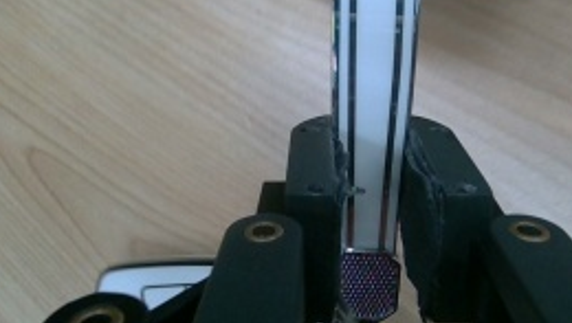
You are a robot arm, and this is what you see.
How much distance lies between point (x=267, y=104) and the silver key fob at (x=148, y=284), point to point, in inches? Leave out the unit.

2.8

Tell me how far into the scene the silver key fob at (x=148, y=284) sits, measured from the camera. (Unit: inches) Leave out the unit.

5.9

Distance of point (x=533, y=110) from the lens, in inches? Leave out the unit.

5.9

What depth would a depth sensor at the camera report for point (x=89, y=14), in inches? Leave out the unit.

8.0

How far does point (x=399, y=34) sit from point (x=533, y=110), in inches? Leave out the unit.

3.5

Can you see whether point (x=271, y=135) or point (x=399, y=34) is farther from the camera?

point (x=271, y=135)

